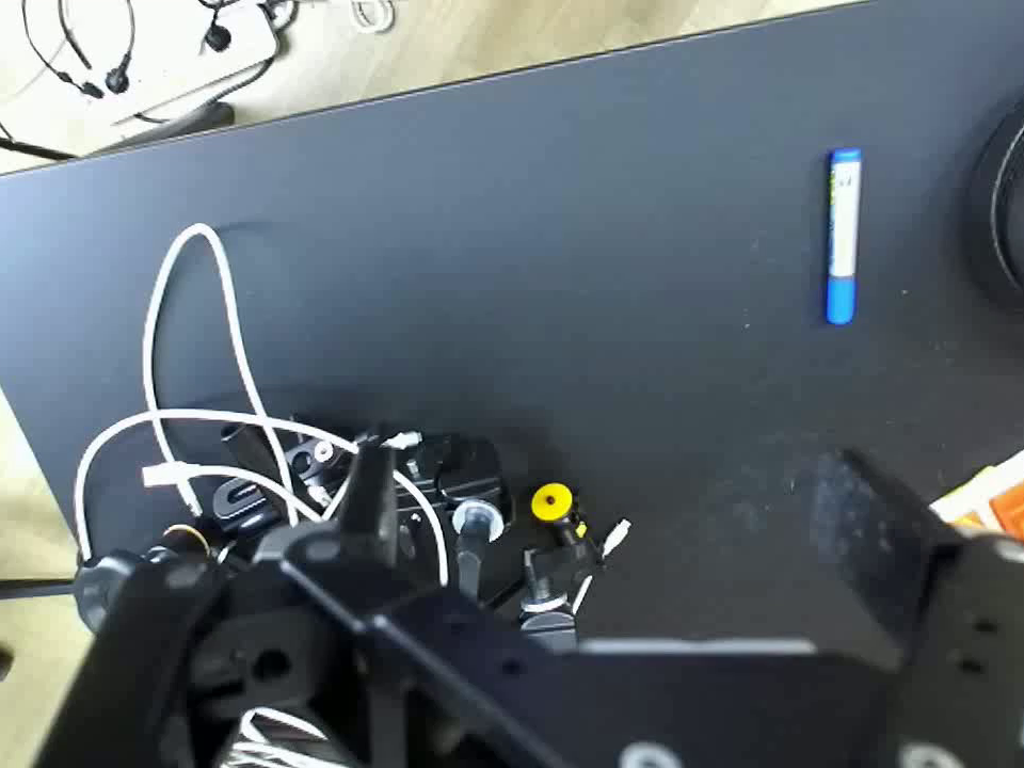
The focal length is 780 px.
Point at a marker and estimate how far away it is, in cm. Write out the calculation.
Pixel: (846, 158)
Opposite edges: (841, 324), (846, 148)
Span in pixels = sqrt((846 - 841)^2 + (324 - 148)^2) = 176 px
True span ≈ 13.3 cm
Depth = focal length * true span / span in pixels = 780 * 13.3 / 176 = 58.9 cm
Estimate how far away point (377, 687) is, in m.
0.10
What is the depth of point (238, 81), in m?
1.37
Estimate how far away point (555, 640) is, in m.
0.58
